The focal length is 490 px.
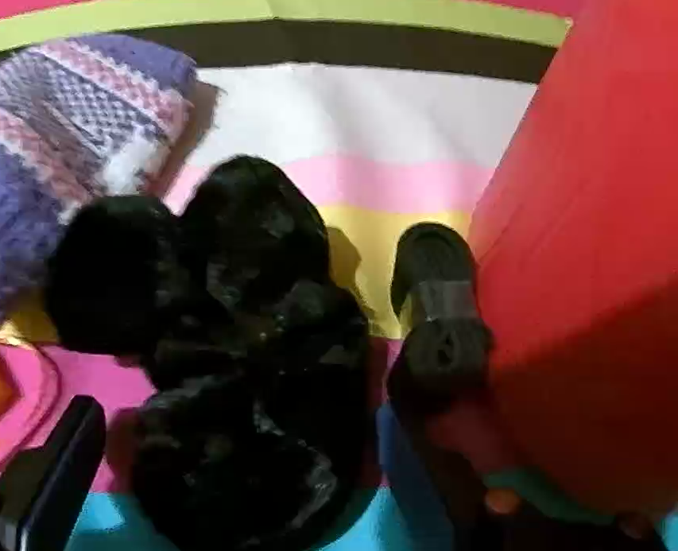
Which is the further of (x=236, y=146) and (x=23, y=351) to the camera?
(x=236, y=146)

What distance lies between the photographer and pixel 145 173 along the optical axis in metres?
0.148

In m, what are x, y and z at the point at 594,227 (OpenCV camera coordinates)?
(0.049, -0.009, 0.084)

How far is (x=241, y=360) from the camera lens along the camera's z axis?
0.103 meters

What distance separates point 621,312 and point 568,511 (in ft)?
0.242

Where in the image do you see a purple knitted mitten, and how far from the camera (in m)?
[27, 168], 0.112 m

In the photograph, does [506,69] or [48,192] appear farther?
[506,69]

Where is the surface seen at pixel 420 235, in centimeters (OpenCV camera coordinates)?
(2.2, -1.0, 12.9)

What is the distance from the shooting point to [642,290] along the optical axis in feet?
0.243

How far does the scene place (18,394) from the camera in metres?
0.112

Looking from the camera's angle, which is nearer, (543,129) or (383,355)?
(543,129)

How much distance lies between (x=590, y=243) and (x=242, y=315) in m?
0.074

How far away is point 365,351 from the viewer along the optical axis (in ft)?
0.378

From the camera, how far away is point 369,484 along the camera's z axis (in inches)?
4.65

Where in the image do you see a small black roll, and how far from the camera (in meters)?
(442, 295), 0.120 meters

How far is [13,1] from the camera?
225 millimetres

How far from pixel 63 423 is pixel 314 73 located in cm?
16.9

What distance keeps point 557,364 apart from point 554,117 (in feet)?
0.174

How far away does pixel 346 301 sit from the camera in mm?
116
